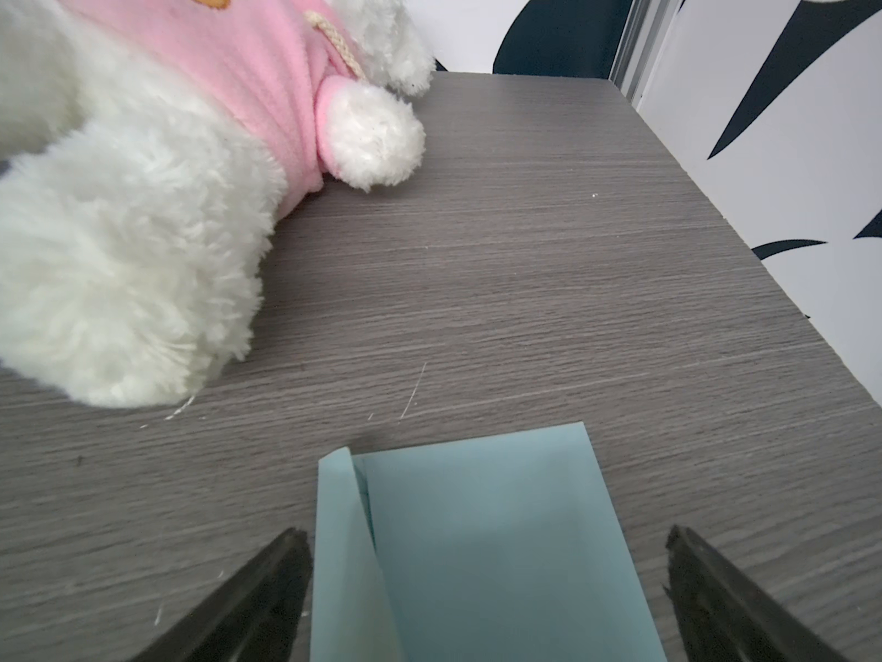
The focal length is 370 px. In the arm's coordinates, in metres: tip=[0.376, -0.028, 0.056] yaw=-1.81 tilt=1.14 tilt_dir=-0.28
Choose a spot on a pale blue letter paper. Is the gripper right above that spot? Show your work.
Pale blue letter paper: pixel (501, 572)
Where the gripper would land: (487, 572)
Error right in the image ~ 0.005 m
Error up in the image ~ -0.001 m
Image right, in the arm's axes = (cos(yaw), sin(yaw)) = (cos(-1.81), sin(-1.81)) = (-0.237, -0.972)
Image up, in the arm's axes = (-sin(yaw), cos(yaw)) = (0.972, -0.237)
Move = error right * image right + error up * image up = 0.005 * (-0.237, -0.972) + (-0.001) * (0.972, -0.237) = (-0.002, -0.005) m
Goal = tip + move = (0.376, -0.028) + (-0.002, -0.005) = (0.374, -0.033) m
Length of the move = sqrt((-0.002)**2 + (-0.005)**2) = 0.005 m
Lined up (within 0.02 m)? 0.005 < 0.02, so yes
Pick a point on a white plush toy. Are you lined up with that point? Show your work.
White plush toy: pixel (117, 257)
Where the gripper would land: (487, 572)
Error right in the image ~ -0.105 m
Error up in the image ~ 0.057 m
Image right, in the arm's axes = (cos(yaw), sin(yaw)) = (cos(-1.81), sin(-1.81)) = (-0.237, -0.972)
Image up, in the arm's axes = (-sin(yaw), cos(yaw)) = (0.972, -0.237)
Move = error right * image right + error up * image up = -0.105 * (-0.237, -0.972) + 0.057 * (0.972, -0.237) = (0.080, 0.089) m
Goal = tip + move = (0.376, -0.028) + (0.080, 0.089) = (0.456, 0.061) m
Length of the move = sqrt(0.080**2 + 0.089**2) = 0.120 m
Lined up (within 0.02 m)? 0.120 >= 0.02, so no
